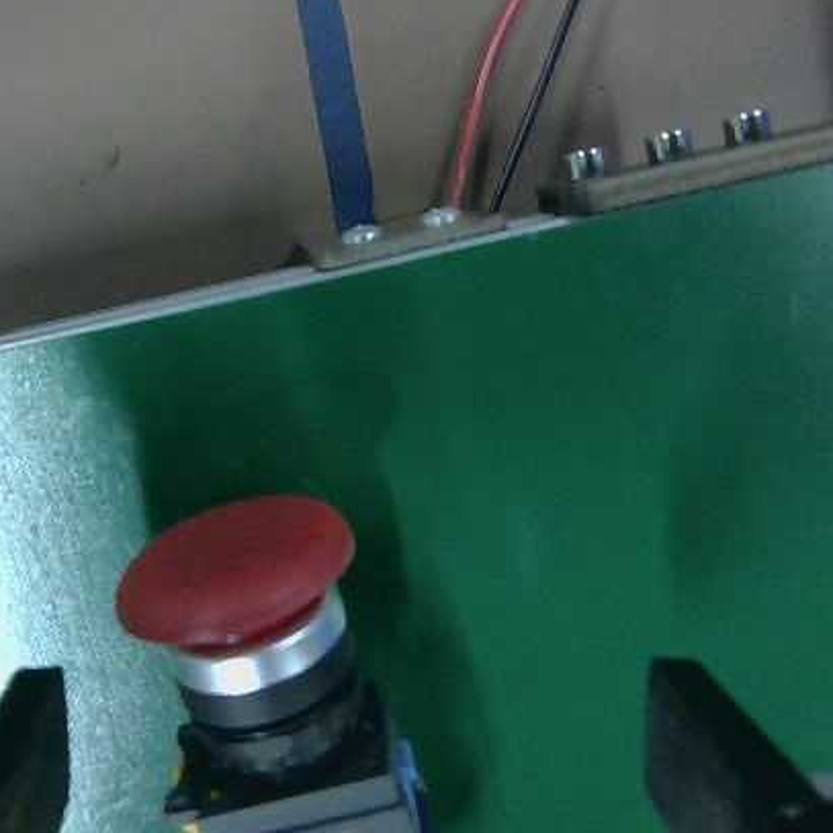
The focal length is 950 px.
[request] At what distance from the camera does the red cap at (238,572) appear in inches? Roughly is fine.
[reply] 6 inches.
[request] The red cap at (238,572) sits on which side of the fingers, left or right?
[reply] Left.
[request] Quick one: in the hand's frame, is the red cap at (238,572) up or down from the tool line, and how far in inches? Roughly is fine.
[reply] Up 1 inch.
